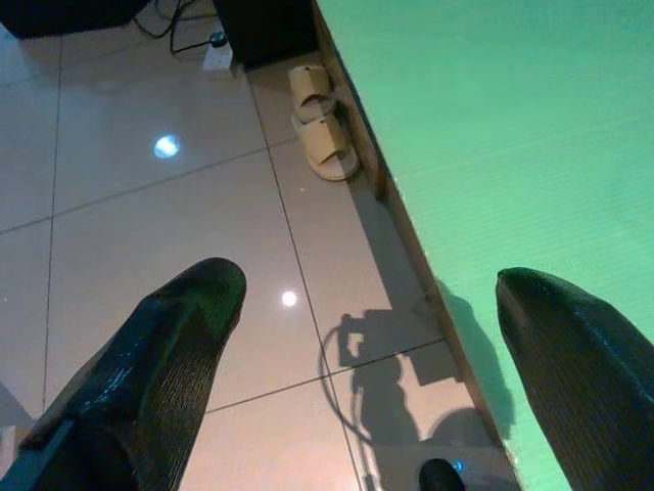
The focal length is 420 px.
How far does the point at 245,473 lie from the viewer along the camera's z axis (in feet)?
2.253

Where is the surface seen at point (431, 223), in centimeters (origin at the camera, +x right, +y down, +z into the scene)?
(5.0, -1.2, 20.7)

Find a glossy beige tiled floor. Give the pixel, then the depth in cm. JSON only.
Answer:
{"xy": [154, 205], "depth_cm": 92.2}

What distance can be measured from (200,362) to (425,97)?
21.8 centimetres

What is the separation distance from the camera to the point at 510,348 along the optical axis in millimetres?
96

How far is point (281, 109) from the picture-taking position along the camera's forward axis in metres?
0.981

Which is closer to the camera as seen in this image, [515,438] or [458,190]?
[515,438]

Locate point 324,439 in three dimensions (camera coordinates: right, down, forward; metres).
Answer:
(-0.011, 0.322, 0.695)

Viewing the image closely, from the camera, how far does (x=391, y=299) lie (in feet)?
2.560

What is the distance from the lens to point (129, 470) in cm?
5.8

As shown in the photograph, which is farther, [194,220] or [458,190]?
[194,220]

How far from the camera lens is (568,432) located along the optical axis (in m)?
0.073

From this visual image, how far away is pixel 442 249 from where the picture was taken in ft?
0.657

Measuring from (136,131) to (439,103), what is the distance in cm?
97.0

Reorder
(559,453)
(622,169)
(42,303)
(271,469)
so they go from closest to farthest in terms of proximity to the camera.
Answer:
(559,453)
(622,169)
(271,469)
(42,303)

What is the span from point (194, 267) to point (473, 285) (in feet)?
0.448

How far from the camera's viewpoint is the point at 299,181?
903mm

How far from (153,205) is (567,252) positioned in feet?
2.930
